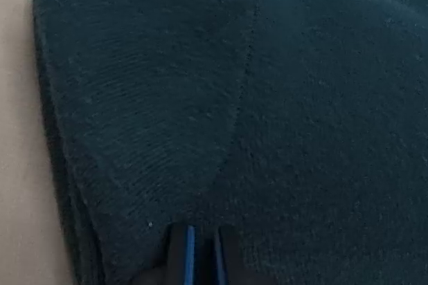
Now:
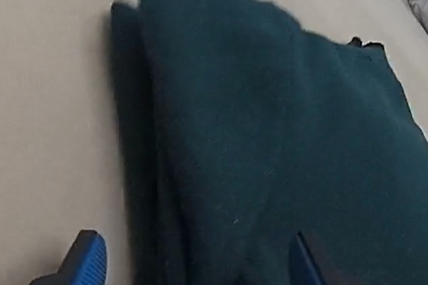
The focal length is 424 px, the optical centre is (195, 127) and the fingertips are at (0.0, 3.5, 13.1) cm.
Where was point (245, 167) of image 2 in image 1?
[175, 150]
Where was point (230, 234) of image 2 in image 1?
[144, 243]
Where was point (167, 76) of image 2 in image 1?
[53, 58]
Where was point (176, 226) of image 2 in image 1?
[86, 239]
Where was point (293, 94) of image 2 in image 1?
[261, 29]
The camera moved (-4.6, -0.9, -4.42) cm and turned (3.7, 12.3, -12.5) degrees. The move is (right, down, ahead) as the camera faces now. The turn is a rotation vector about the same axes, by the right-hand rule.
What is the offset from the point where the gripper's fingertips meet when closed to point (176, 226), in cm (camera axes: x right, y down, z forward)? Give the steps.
In image 1: (86, 239)
Lens distortion: small
Corrected for the turn = (86, 239) rotated by (-3.7, -12.3, 12.5) degrees = (-49, 240)
Disparity in x = -49 - 176 = -225 px
Pixels from centre = -49 - 195 = -244 px
Depth = (focal length · move right - pixels from centre · move ahead) / disparity = (424 · (-4.6) - (-244) · (-4.42)) / (-225) = (-1950.4 - 1078.48) / (-225) = -3028.88 / (-225) = 13.5 cm
Right of the camera = (x - centre x) · depth / focal length = (176 - 195) · 13.5 / 424 = -0.6 cm
Down from the camera = (y - centre y) · depth / focal length = (226 - 127) · 13.5 / 424 = 3.2 cm
From the fingertips = (right, down, depth) - fingertips = (-0.6, 3.2, 13.5) - (0.0, 3.5, 13.1) = (-0.6, -0.3, 0.4) cm
Between the fingers? maybe
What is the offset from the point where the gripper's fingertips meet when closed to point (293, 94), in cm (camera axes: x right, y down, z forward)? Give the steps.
In image 1: (261, 29)
Lens distortion: small
Corrected for the turn = (261, 29) rotated by (-3.7, -12.3, 12.5) degrees = (186, 65)
Disparity in x = 186 - 293 = -107 px
Pixels from centre = 186 - 195 = -9 px
Depth = (focal length · move right - pixels from centre · move ahead) / disparity = (424 · (-4.6) - (-9) · (-4.42)) / (-107) = (-1950.4 - 39.78) / (-107) = -1990.18 / (-107) = 18.6 cm
Right of the camera = (x - centre x) · depth / focal length = (293 - 195) · 18.6 / 424 = 4.3 cm
Down from the camera = (y - centre y) · depth / focal length = (94 - 127) · 18.6 / 424 = -1.4 cm
From the fingertips = (right, down, depth) - fingertips = (4.3, -1.4, 18.6) - (0.0, 3.5, 13.1) = (4.3, -4.9, 5.5) cm
Between the fingers? no
